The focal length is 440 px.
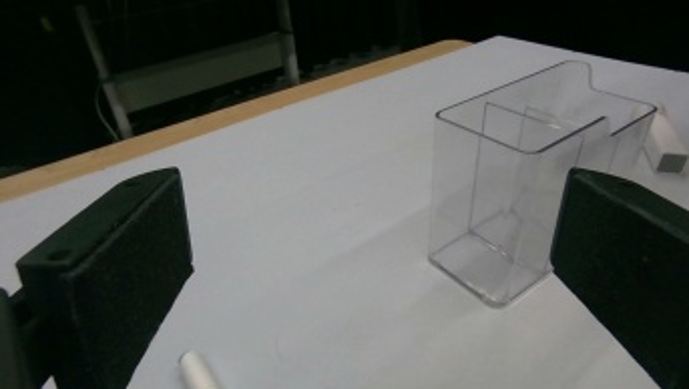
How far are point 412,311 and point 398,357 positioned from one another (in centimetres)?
3.3

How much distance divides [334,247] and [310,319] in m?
0.064

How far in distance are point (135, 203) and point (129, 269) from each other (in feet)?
0.041

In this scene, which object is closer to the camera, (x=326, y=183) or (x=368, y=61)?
(x=326, y=183)

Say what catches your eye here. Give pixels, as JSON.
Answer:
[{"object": "clear container", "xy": [529, 183]}]

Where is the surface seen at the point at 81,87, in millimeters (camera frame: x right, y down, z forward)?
(-1038, -423, 1715)

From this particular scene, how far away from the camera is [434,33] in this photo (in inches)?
60.09

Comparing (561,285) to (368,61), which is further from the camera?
(368,61)

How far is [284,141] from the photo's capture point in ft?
1.469

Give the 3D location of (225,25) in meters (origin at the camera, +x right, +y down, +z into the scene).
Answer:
(-0.603, -0.862, 2.236)

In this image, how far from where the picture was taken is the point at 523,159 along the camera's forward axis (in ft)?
0.635

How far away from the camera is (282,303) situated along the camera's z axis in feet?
0.867

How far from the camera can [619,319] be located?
0.265ft

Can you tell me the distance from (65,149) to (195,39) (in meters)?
0.807

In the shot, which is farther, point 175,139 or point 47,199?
point 175,139

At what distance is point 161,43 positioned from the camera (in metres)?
2.073

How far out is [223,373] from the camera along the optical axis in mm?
227

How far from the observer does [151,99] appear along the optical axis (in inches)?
69.24
